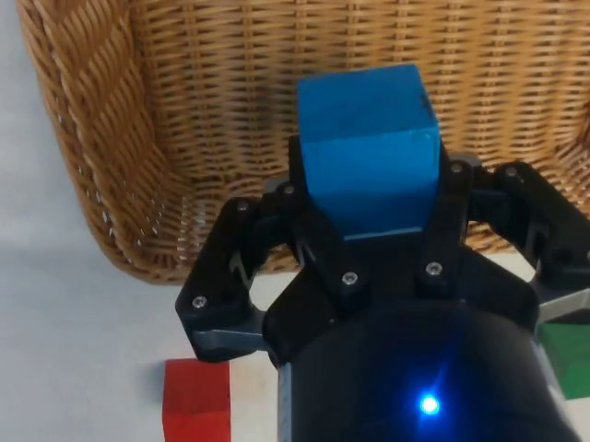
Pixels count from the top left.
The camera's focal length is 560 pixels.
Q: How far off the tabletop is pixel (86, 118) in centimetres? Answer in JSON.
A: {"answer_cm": 6.3}
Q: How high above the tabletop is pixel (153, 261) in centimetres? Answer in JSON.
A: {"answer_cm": 6.3}
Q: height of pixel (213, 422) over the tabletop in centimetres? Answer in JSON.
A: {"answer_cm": 5.1}
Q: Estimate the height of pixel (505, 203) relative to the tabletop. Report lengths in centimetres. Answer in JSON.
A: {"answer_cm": 14.6}
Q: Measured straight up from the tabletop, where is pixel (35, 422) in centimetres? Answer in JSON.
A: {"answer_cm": 0.0}
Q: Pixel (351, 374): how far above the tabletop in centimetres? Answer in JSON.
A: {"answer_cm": 21.4}
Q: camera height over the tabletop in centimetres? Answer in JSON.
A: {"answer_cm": 28.0}
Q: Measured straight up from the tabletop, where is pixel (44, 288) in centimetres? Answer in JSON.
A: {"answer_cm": 0.0}
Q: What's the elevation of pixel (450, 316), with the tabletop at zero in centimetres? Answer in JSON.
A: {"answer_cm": 20.4}
